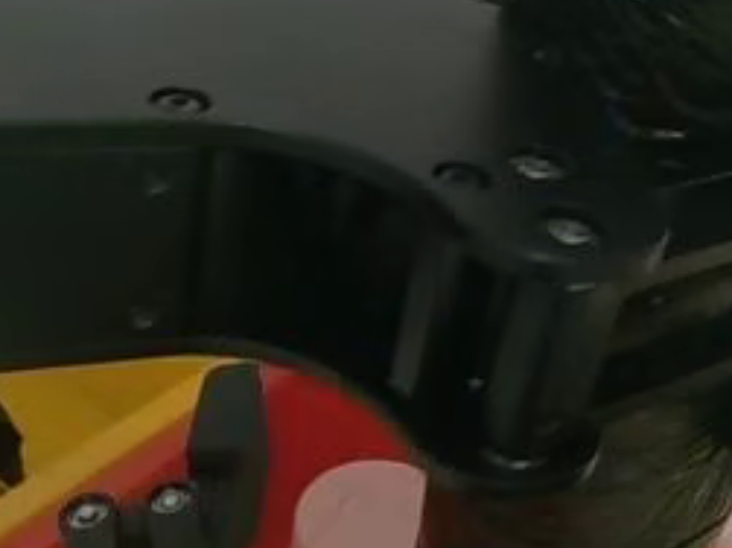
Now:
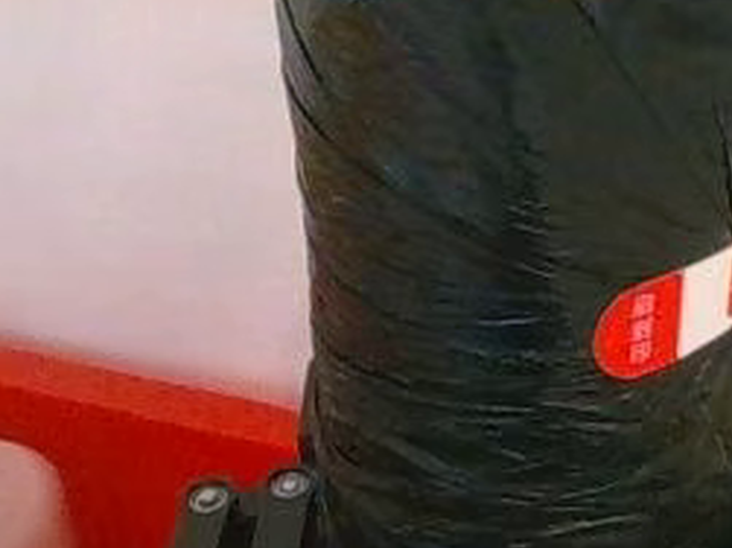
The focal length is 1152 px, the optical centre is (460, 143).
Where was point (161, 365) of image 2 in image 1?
hidden
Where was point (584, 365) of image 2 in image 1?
moved
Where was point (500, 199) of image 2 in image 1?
moved
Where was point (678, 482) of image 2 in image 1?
on the gripper
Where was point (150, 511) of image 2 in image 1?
out of view
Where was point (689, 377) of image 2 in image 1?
on the gripper
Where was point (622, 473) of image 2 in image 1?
on the gripper
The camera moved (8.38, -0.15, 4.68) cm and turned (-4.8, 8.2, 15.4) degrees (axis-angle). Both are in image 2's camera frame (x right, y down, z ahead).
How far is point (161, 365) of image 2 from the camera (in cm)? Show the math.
Same point in image 1: hidden, so can't triangulate
Estimated depth ≈ 36.2 cm
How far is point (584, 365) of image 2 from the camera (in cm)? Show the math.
Same point in image 1: it moved, so can't triangulate
Estimated depth ≈ 10.1 cm
